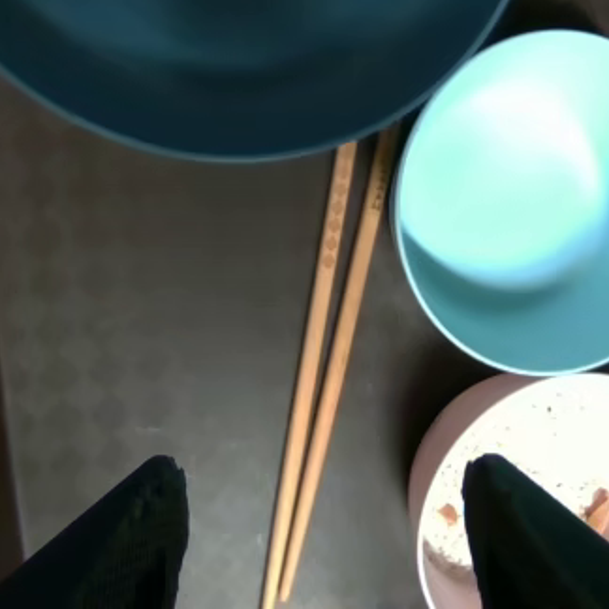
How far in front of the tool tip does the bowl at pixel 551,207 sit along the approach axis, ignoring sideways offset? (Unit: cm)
It's 17.5 cm.

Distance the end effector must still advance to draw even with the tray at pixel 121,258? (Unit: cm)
Close to 14.1 cm.

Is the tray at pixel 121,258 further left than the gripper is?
Yes

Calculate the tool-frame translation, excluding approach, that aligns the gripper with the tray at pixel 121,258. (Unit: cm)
It's 7.6 cm to the left and 2.6 cm down.

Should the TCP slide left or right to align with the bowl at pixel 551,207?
Pretty sure it's right.

